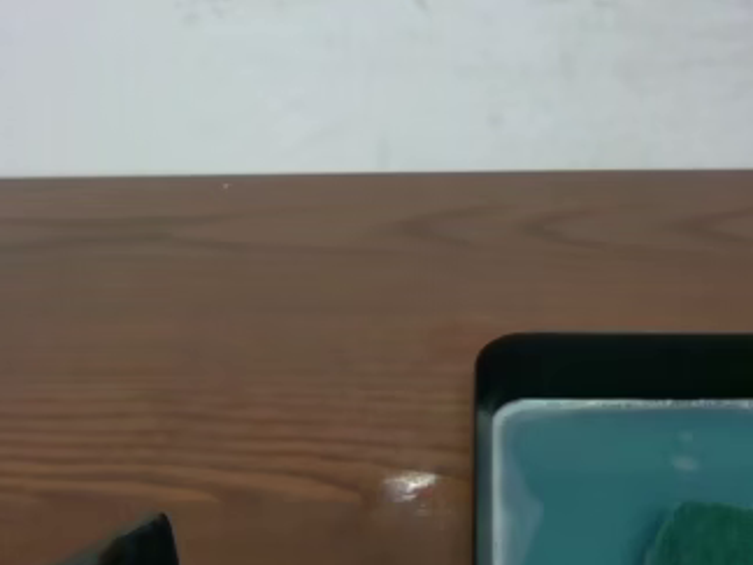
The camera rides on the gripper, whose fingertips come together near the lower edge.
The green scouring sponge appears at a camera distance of 25.2 cm.
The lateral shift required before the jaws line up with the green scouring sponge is 7.9 cm right.
